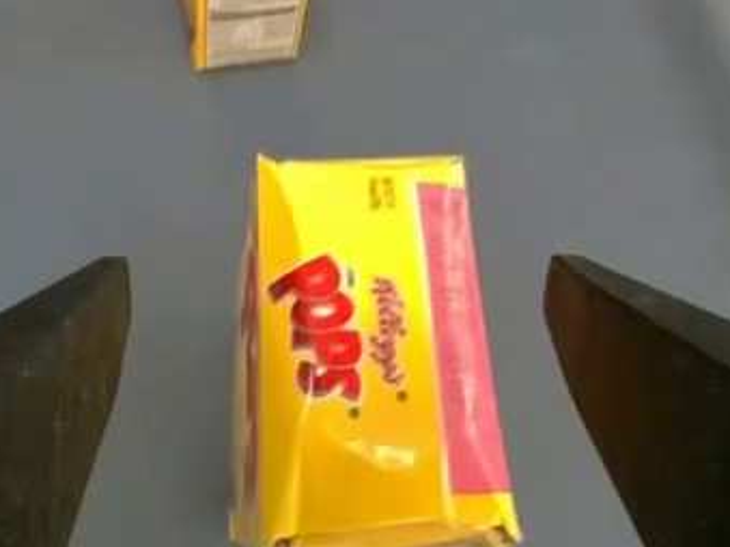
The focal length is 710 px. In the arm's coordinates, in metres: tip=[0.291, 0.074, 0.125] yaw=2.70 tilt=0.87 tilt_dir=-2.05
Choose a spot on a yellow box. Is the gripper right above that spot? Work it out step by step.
Yellow box: at (369, 356)
Going straight down, the gripper lands at: (344, 323)
Offset right in the picture: about 0.004 m
Offset up in the picture: about -0.006 m
Picture right, in the arm's axes = (cos(yaw), sin(yaw)) = (cos(2.70), sin(2.70)) = (-0.904, 0.427)
Picture up, in the arm's axes = (-sin(yaw), cos(yaw)) = (-0.427, -0.904)
Move = offset right * picture right + offset up * picture up = 0.004 * (-0.904, 0.427) + (-0.006) * (-0.427, -0.904) = (-0.001, 0.007) m
Goal = tip + move = (0.291, 0.074) + (-0.001, 0.007) = (0.290, 0.081) m
Distance to move = sqrt((-0.001)^2 + 0.007^2) = 0.007 m
Lined up (within 0.02 m)? 0.007 < 0.02, so yes
